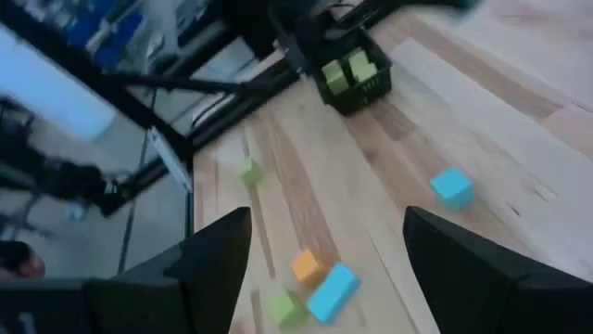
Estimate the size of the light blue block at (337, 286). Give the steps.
Physical size ≈ 5.9 cm
Edges: (316, 315), (349, 271)
Size in the image = √((349 − 316)² + (315 − 271)²) = 55 px
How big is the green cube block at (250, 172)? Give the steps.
Physical size ≈ 4.1 cm
Edges: (242, 164), (259, 181)
Size in the image = √((259 − 242)² + (181 − 164)²) = 24 px
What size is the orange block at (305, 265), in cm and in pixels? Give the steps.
Physical size ≈ 3.8 cm
Edges: (297, 257), (319, 281)
Size in the image = √((319 − 297)² + (281 − 257)²) = 33 px
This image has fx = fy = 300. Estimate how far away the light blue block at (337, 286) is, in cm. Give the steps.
Depth = focal length × physical size ÷ size in the image = 300 × 5.9 ÷ 55 = 32.2 cm
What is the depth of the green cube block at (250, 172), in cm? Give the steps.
Depth = focal length × physical size ÷ size in the image = 300 × 4.1 ÷ 24 = 51.2 cm
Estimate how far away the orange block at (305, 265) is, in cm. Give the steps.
Depth = focal length × physical size ÷ size in the image = 300 × 3.8 ÷ 33 = 34.5 cm
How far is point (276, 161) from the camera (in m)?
0.519
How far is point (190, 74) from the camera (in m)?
0.963
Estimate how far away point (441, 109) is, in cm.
39.9
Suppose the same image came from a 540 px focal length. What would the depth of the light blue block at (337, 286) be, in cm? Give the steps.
Depth = focal length × physical size ÷ size in the image = 540 × 5.9 ÷ 55 = 57.9 cm
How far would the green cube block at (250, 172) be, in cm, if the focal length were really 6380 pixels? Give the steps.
Depth = focal length × physical size ÷ size in the image = 6380 × 4.1 ÷ 24 = 1089.9 cm
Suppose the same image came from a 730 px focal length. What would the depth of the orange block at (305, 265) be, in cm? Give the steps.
Depth = focal length × physical size ÷ size in the image = 730 × 3.8 ÷ 33 = 84.1 cm
